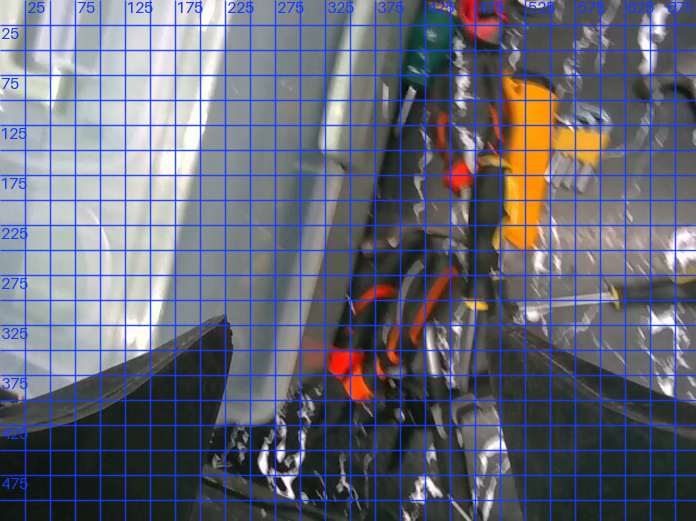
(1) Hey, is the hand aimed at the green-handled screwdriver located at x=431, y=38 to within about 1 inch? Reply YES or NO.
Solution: NO
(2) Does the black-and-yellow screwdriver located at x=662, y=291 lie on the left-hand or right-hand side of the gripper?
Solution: right
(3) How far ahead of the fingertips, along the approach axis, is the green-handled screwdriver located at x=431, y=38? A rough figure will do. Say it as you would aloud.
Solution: eleven inches
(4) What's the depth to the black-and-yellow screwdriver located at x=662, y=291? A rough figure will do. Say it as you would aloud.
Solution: twelve inches
